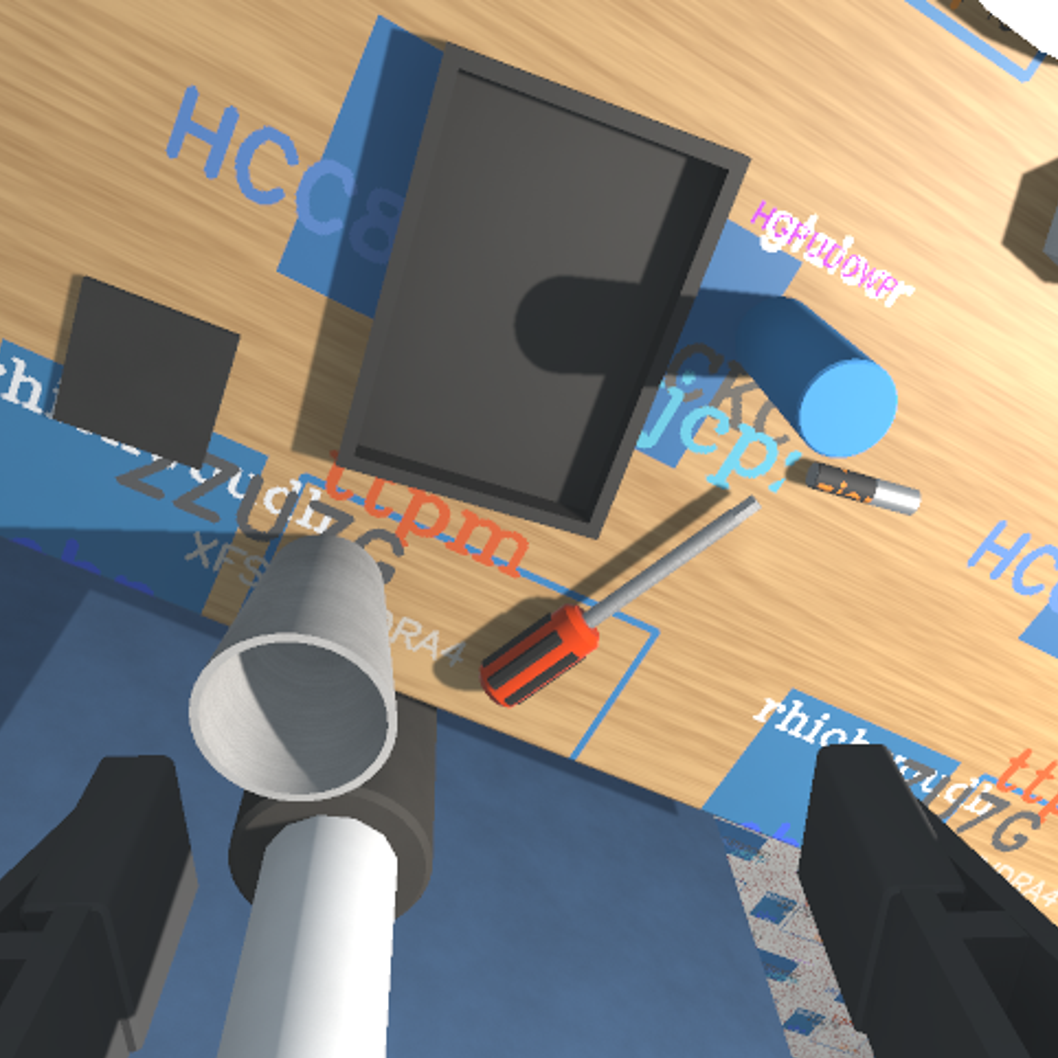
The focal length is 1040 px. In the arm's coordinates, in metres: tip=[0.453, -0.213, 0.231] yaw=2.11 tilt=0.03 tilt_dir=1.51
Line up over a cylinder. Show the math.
Cylinder: pixel (815, 378)
Going straight down, the gripper lands at: (470, 280)
Offset right in the image: about 0.099 m
Offset up in the image: about -0.012 m
Image right, in the arm's axes = (cos(yaw), sin(yaw)) = (cos(2.11), sin(2.11)) = (-0.513, 0.858)
Image up, in the arm's axes = (-sin(yaw), cos(yaw)) = (-0.858, -0.513)
Move = offset right * image right + offset up * image up = 0.099 * (-0.513, 0.858) + (-0.012) * (-0.858, -0.513) = (-0.040, 0.091) m
Target = tip + move = (0.453, -0.213) + (-0.040, 0.091) = (0.413, -0.122) m
Length of the move = sqrt((-0.040)^2 + 0.091^2) = 0.099 m
Lined up before the move (within 0.02 m)? 0.099 >= 0.02, so no
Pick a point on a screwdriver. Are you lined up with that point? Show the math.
Screwdriver: pixel (578, 624)
Going straight down, the gripper lands at: (470, 280)
Offset right in the image: about 0.039 m
Offset up in the image: about -0.128 m
Image right, in the arm's axes = (cos(yaw), sin(yaw)) = (cos(2.11), sin(2.11)) = (-0.513, 0.858)
Image up, in the arm's axes = (-sin(yaw), cos(yaw)) = (-0.858, -0.513)
Move = offset right * image right + offset up * image up = 0.039 * (-0.513, 0.858) + (-0.128) * (-0.858, -0.513) = (0.090, 0.099) m
Target = tip + move = (0.453, -0.213) + (0.090, 0.099) = (0.543, -0.114) m
Length of the move = sqrt(0.090^2 + 0.099^2) = 0.134 m
Lined up (within 0.02 m)? 0.134 >= 0.02, so no
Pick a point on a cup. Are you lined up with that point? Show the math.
Cup: pixel (301, 692)
Going straight down, the gripper lands at: (470, 280)
Offset right in the image: about -0.067 m
Offset up in the image: about -0.143 m
Image right, in the arm's axes = (cos(yaw), sin(yaw)) = (cos(2.11), sin(2.11)) = (-0.513, 0.858)
Image up, in the arm's axes = (-sin(yaw), cos(yaw)) = (-0.858, -0.513)
Move = offset right * image right + offset up * image up = -0.067 * (-0.513, 0.858) + (-0.143) * (-0.858, -0.513) = (0.157, 0.016) m
Target = tip + move = (0.453, -0.213) + (0.157, 0.016) = (0.610, -0.197) m
Length of the move = sqrt(0.157^2 + 0.016^2) = 0.158 m
Lined up (within 0.02 m)? 0.158 >= 0.02, so no
